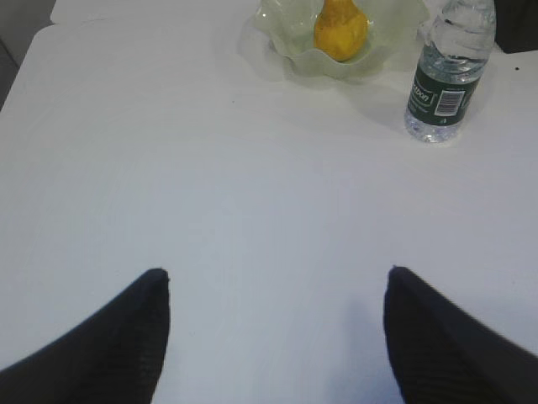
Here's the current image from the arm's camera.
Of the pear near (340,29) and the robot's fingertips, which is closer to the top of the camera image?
The pear near (340,29) is closer to the top edge than the robot's fingertips.
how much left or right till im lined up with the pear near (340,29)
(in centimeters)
It comes to 8.0 cm right.
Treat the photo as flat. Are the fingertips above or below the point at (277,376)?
The fingertips appear above the point at (277,376) in the photo.
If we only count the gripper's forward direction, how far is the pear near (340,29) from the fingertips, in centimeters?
42.6 cm from the fingertips.
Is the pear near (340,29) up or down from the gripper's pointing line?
The gripper should go up.
